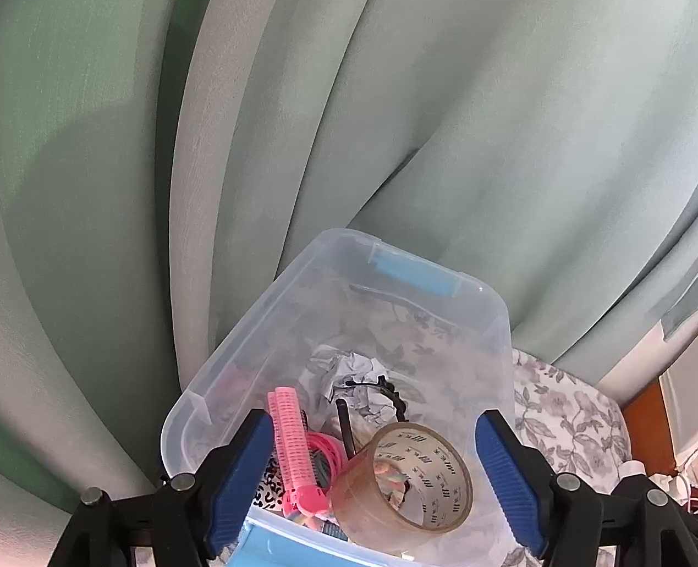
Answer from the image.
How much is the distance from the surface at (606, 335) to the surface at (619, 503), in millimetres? 502 millimetres
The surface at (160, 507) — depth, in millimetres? 58 millimetres
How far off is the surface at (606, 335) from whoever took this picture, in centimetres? 42.2 centimetres
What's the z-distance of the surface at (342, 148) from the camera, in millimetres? 359 millimetres
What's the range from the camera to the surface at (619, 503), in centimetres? 5.3 centimetres
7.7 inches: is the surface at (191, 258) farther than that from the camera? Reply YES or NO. YES
